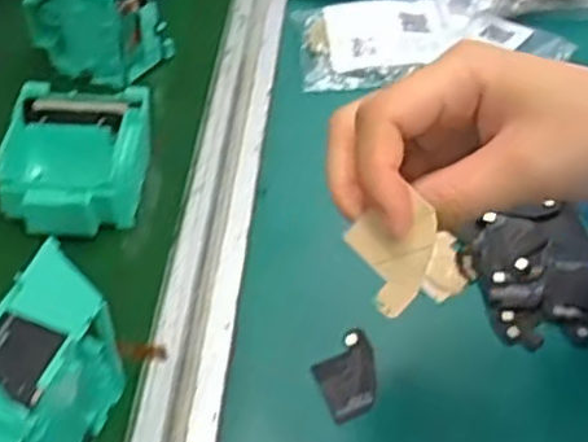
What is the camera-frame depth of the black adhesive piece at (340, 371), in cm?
36.7
